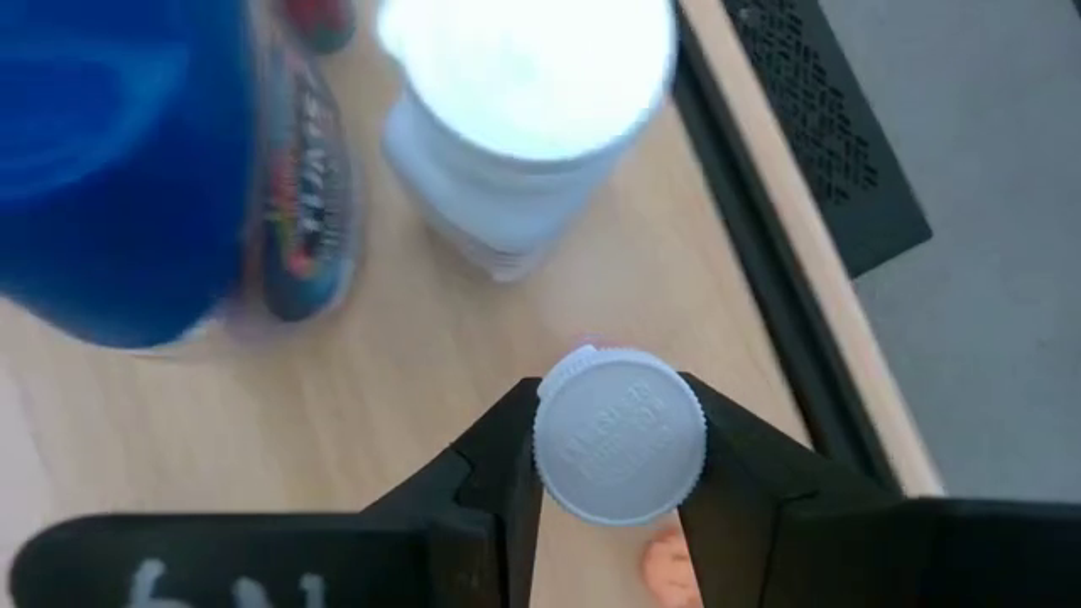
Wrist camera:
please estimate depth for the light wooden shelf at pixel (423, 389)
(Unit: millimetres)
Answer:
153
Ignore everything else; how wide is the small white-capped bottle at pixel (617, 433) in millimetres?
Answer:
25
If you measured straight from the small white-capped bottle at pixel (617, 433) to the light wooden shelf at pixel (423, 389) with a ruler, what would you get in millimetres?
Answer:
84
